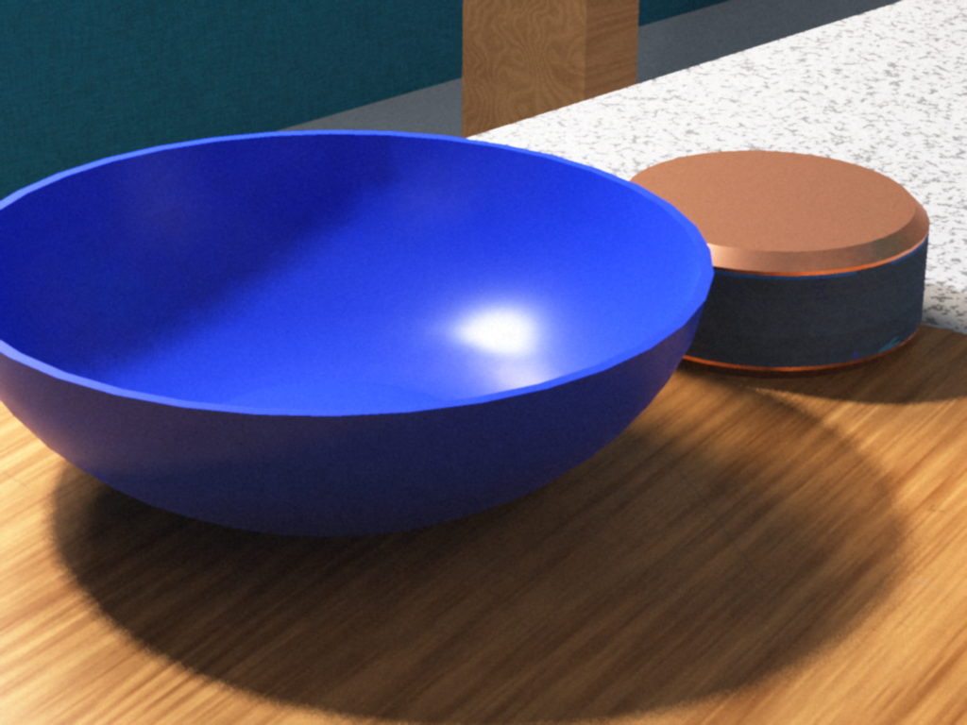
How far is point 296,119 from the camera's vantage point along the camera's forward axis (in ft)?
12.26

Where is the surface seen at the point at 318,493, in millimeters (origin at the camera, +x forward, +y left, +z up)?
(537, 34, -27)

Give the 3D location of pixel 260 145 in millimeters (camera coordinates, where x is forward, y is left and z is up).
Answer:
(677, 58, 56)

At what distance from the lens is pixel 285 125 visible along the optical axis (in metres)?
3.73

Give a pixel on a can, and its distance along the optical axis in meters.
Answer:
[798, 261], 0.653 meters

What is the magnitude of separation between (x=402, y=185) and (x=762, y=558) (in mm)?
159

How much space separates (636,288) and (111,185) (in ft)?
0.45

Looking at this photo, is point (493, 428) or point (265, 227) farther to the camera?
point (265, 227)

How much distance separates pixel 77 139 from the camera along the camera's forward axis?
3468 millimetres

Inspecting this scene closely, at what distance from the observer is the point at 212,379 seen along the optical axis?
0.65m

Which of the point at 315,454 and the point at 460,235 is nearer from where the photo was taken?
the point at 315,454

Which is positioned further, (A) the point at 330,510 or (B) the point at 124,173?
(B) the point at 124,173

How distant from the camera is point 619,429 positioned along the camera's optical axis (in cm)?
57.3

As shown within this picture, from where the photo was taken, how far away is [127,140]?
11.573 ft

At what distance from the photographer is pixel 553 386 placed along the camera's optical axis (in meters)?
0.54

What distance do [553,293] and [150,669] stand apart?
0.563 feet

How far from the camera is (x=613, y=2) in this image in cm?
247.6

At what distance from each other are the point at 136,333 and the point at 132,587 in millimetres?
104
